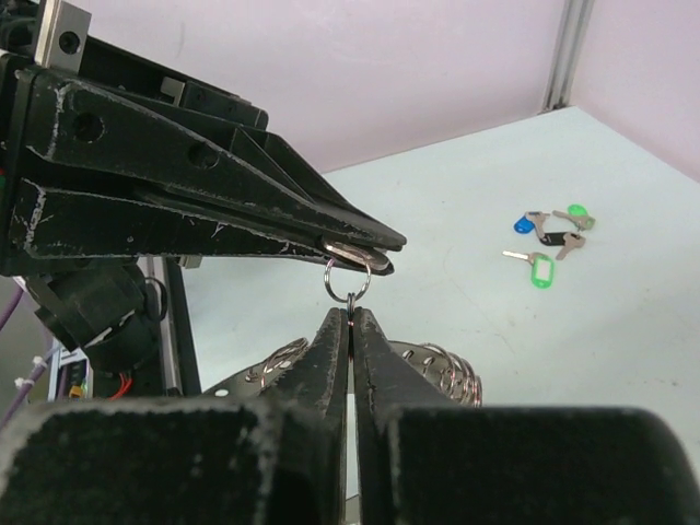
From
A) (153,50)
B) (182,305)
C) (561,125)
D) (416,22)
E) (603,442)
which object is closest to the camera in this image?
(603,442)

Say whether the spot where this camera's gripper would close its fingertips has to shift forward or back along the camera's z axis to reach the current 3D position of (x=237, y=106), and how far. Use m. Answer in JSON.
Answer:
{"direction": "forward", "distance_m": 0.036}

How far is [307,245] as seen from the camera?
6.57 inches

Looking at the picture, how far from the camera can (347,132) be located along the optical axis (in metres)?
0.78

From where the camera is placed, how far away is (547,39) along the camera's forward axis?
0.79m

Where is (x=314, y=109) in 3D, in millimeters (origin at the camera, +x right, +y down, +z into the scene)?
(-56, -238, 735)

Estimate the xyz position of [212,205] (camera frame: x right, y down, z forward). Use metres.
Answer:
(-0.045, -0.019, 0.153)

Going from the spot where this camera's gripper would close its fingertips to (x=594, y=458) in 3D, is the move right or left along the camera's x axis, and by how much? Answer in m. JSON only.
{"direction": "right", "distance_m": 0.016}

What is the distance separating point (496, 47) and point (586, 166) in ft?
0.82

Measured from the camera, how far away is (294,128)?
74.4 centimetres

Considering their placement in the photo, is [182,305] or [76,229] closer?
[76,229]

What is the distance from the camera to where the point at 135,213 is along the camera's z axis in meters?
0.14

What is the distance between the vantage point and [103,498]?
3.1cm

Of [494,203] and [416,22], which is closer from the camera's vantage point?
[494,203]

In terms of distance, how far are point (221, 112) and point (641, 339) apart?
1.569 feet

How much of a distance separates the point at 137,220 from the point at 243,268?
464mm

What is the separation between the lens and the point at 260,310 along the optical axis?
54.9 centimetres

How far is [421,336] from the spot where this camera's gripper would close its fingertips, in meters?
0.37

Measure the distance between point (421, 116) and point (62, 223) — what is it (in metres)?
0.74

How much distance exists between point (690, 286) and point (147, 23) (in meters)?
0.72

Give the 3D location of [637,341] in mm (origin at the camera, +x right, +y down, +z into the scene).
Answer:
(294, 81, 475)

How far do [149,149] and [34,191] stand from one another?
32mm

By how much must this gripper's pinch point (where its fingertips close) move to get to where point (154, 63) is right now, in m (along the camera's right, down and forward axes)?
(-0.070, -0.088, 0.018)

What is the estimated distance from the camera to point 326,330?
0.389 feet

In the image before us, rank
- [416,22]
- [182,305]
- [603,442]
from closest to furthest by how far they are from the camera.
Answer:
1. [603,442]
2. [182,305]
3. [416,22]

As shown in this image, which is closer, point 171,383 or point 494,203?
point 171,383

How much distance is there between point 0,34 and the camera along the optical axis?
0.16 m
